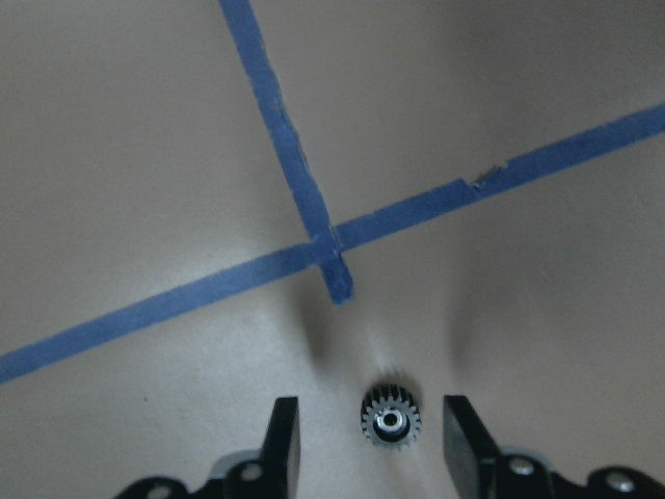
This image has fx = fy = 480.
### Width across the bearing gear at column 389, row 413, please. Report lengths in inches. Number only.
0.8

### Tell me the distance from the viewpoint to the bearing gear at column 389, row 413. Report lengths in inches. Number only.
7.0

